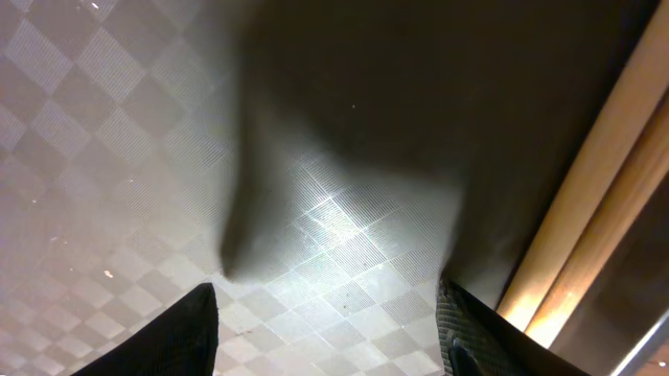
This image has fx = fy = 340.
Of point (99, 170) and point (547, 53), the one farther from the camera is point (99, 170).
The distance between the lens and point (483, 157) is 8 centimetres.
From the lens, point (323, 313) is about 11 centimetres away.
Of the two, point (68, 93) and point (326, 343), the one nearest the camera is point (68, 93).
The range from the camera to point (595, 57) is 7 centimetres.
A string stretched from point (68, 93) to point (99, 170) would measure 2 centimetres.
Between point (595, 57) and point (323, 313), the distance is 10 centimetres.
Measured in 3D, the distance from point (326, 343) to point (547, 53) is 10 centimetres.
